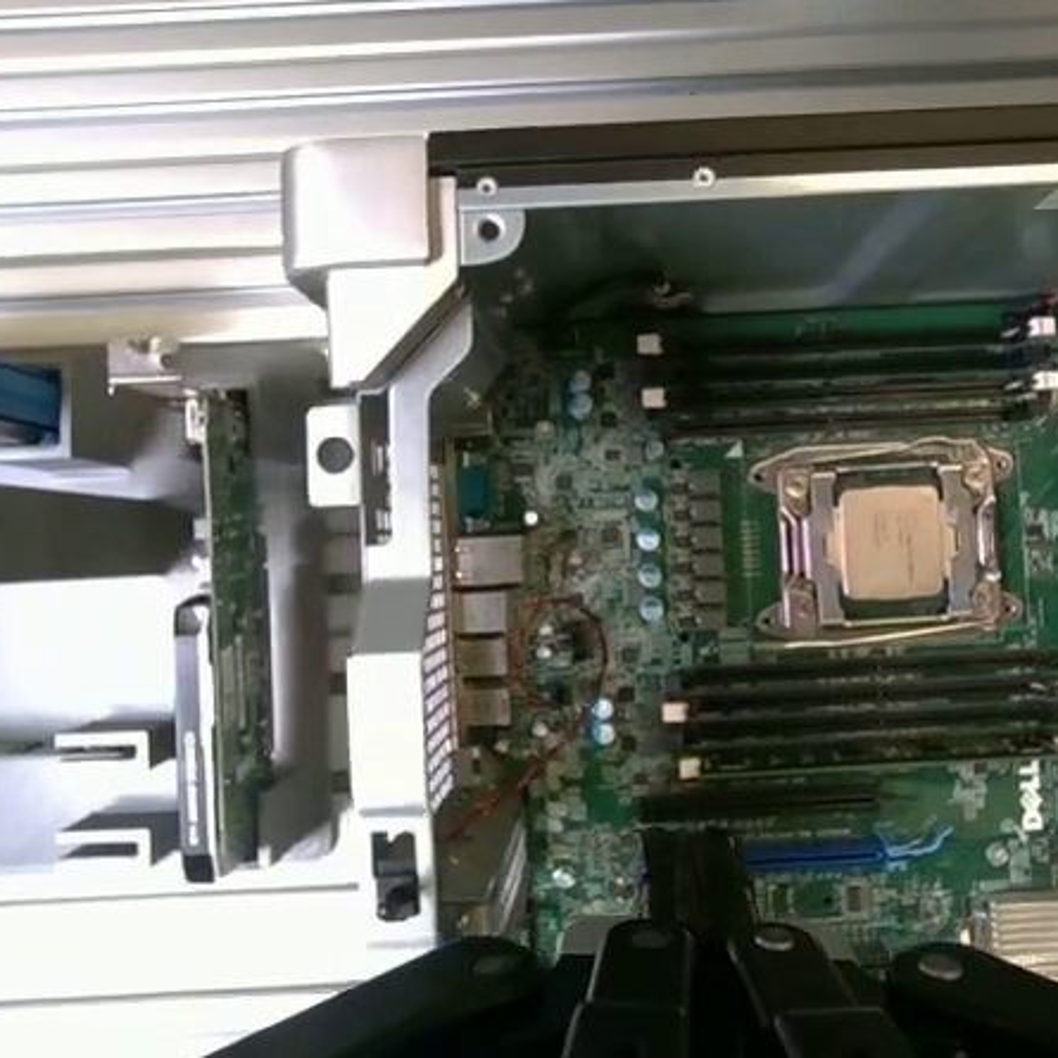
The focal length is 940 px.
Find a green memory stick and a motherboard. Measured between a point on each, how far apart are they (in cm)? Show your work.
Green memory stick: pixel (234, 567), depth ≈ 31.3 cm
Motherboard: pixel (923, 707), depth ≈ 35.3 cm
Gap in the image plane ≈ 25.1 cm
Depth gap = 35.3 - 31.3 = 4.0 cm
Straight-line distance = sqrt(gap in the image plane^2 + depth gap^2) = sqrt(25.1^2 + 4.0^2) = 25.4 cm
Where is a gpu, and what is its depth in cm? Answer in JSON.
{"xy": [200, 747], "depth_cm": 29.5}
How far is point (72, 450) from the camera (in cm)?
33.8
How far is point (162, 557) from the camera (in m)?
0.37
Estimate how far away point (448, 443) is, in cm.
34.0
